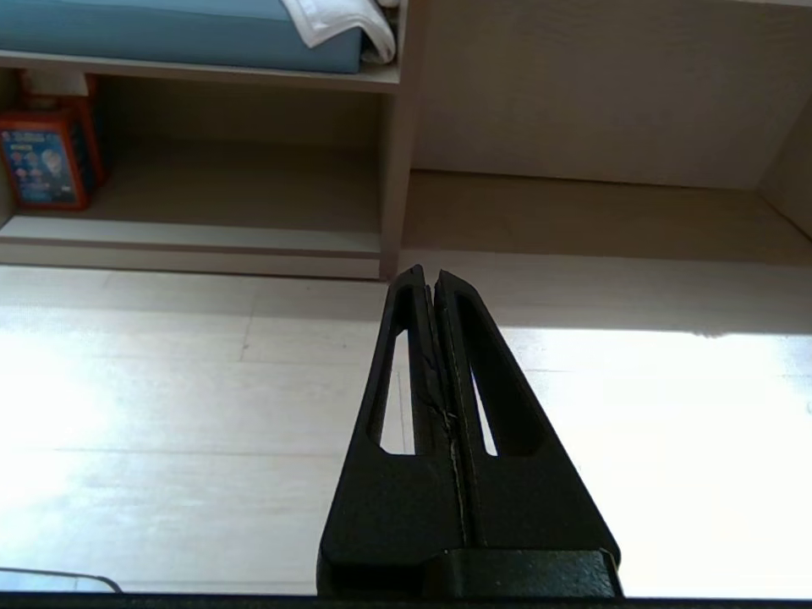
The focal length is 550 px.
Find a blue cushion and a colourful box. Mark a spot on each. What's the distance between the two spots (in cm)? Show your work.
Blue cushion: pixel (227, 32), depth ≈ 87.4 cm
Colourful box: pixel (38, 134), depth ≈ 104.7 cm
Offset in the image plane ≈ 43.2 cm
Depth offset = 104.7 - 87.4 = 17.3 cm
Straight-line distance = sqrt(offset in the image plane^2 + depth offset^2) = sqrt(43.2^2 + 17.3^2) = 46.5 cm
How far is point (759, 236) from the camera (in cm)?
145.2
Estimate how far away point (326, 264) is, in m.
1.14
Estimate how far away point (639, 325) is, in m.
1.14
